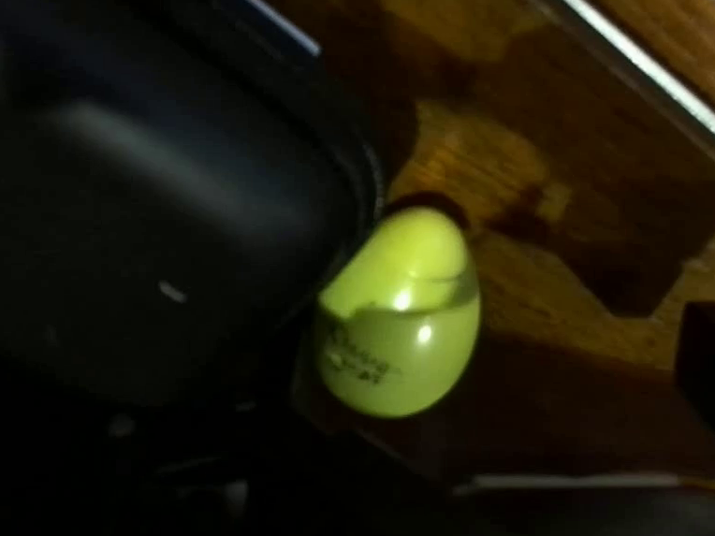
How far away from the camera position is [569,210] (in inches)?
5.99

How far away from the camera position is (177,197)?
83mm

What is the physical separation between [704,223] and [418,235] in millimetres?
65

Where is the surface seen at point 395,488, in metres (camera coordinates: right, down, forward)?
(0.005, 0.027, 0.086)

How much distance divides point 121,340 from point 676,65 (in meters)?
0.117

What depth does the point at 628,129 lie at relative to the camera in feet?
0.449

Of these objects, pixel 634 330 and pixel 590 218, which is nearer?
pixel 590 218

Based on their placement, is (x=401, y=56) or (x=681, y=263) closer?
(x=401, y=56)

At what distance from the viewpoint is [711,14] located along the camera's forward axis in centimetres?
13.0

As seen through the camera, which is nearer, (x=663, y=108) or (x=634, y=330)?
(x=663, y=108)

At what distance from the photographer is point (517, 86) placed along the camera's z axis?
0.134 m

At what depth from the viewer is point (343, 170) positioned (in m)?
0.091

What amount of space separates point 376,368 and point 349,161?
59 millimetres

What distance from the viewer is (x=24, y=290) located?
94mm

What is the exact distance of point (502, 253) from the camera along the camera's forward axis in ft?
0.536

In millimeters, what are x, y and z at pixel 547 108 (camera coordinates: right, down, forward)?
(38, -32, 137)

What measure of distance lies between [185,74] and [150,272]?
0.085 ft

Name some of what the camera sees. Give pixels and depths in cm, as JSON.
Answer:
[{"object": "black case", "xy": [131, 185], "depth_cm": 8.2}]
